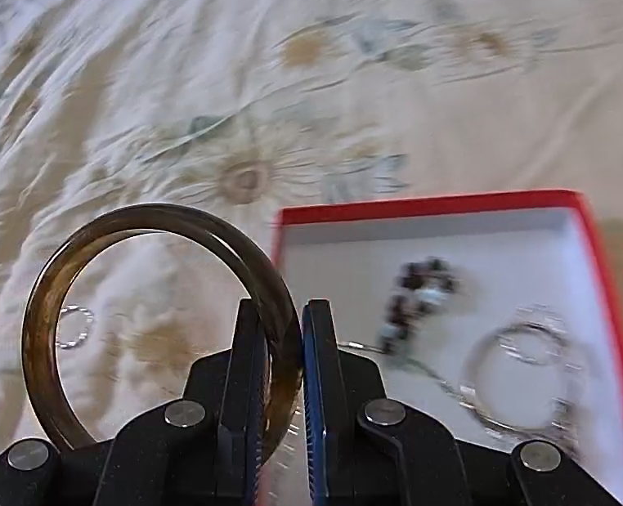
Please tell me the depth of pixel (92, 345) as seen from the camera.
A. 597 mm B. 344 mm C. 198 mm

B

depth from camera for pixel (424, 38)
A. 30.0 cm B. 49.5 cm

B

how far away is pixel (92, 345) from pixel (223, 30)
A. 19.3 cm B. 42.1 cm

B

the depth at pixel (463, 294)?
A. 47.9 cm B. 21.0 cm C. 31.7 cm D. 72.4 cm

C

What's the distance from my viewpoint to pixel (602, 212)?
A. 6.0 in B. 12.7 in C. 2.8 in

B

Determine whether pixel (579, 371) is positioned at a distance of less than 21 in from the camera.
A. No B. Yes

B

